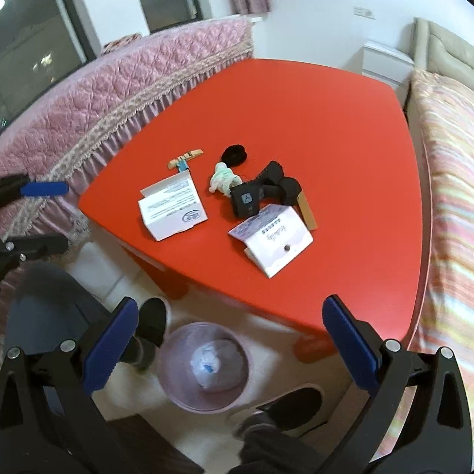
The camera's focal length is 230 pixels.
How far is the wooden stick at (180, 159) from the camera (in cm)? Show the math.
Physical size ≈ 6.0 cm
Edge pixels: (167, 166), (201, 149)
Size in the image = √((201 − 167)² + (166 − 149)²) = 38 px
Distance from the camera = focal length × physical size / size in the image = 230 × 6.0 / 38 = 36.3 cm
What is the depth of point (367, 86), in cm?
42.4
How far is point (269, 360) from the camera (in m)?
0.575
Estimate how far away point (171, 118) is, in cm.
42.6
